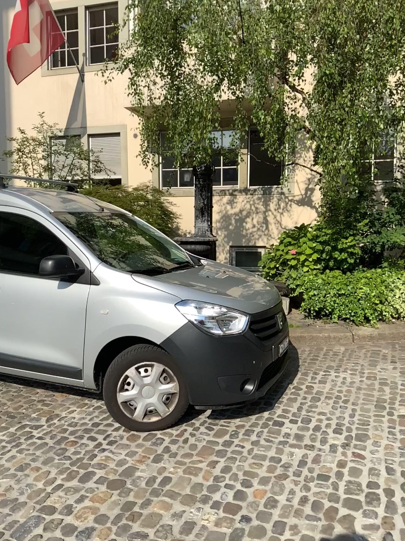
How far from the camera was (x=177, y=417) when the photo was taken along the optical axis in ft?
10.5

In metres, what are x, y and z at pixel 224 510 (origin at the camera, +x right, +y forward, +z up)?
(0.11, 2.30, -1.21)

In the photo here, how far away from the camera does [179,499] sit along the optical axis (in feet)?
7.88

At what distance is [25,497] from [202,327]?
4.46ft

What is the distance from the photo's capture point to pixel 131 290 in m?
3.18

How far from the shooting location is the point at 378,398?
11.9 ft

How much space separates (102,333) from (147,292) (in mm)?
430

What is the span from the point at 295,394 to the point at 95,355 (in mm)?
1635

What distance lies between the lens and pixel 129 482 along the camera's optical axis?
2.56 meters

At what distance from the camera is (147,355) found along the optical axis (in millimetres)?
3098

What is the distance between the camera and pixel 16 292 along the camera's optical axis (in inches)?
136

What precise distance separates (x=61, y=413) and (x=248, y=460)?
1487 mm

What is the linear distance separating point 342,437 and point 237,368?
2.73 ft

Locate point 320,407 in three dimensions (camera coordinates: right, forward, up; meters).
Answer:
(0.90, 3.48, -1.04)

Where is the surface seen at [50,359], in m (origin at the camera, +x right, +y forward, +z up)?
(-1.14, 3.43, -0.67)

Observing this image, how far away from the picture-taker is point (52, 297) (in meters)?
3.36

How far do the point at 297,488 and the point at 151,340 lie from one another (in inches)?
49.7

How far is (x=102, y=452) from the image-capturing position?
2862mm
